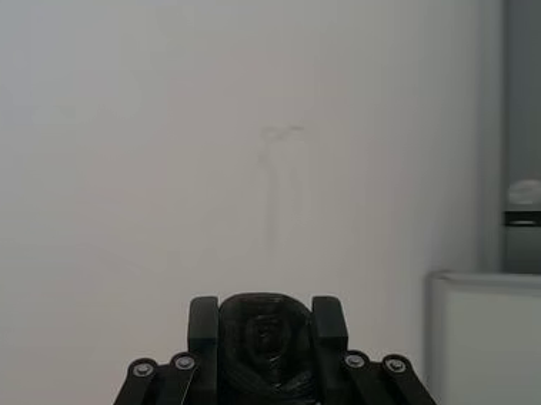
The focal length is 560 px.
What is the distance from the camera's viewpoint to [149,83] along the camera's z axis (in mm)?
492

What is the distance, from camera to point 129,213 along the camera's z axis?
0.475m

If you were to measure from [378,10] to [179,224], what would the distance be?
0.446m

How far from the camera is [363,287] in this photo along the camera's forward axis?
772 millimetres

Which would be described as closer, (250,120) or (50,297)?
(50,297)

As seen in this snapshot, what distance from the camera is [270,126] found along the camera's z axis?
623mm

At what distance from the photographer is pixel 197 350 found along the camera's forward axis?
0.537 feet

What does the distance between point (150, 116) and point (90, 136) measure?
0.209 feet

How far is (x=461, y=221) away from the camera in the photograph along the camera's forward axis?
3.343ft

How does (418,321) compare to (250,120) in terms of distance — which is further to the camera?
(418,321)

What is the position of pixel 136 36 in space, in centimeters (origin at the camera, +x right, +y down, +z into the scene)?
(-11.2, -13.8, 48.2)

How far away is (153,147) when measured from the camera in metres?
0.497

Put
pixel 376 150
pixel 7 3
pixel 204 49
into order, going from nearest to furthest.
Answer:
pixel 7 3 → pixel 204 49 → pixel 376 150

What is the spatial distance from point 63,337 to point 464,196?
0.794 meters

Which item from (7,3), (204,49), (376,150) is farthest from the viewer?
(376,150)

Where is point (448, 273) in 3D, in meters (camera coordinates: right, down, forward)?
(0.307, 0.123, 0.966)

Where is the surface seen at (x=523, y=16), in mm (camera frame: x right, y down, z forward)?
(514, -377, 1193)

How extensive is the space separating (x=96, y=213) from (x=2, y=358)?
131 millimetres

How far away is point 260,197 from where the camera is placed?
24.05 inches

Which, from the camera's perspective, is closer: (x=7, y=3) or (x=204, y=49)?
(x=7, y=3)

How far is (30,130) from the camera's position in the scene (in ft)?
1.340

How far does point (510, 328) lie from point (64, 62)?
80.5 centimetres

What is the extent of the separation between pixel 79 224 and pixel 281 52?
1.016ft
